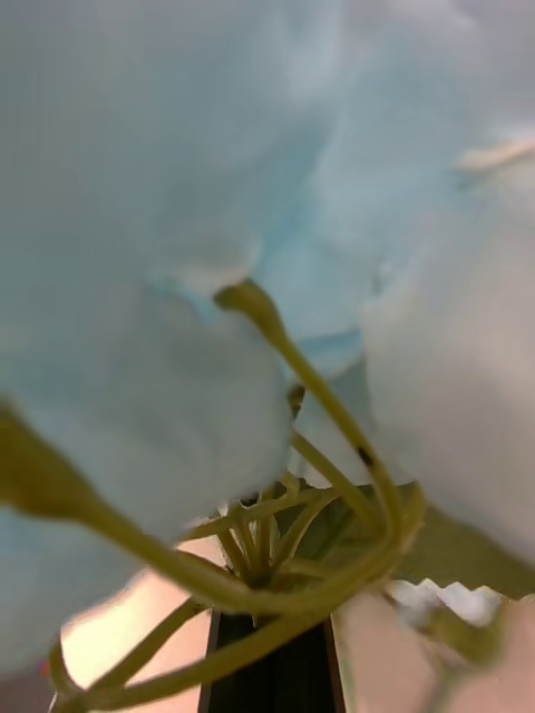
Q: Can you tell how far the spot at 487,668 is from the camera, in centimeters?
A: Roughly 24.2 cm.
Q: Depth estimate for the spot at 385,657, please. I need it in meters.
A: Roughly 0.275 m.
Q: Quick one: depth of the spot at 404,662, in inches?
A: Roughly 10.5 in.
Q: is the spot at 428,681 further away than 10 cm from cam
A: Yep.
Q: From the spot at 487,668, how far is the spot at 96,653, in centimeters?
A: Roughly 37.7 cm.
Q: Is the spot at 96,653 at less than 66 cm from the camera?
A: Yep.
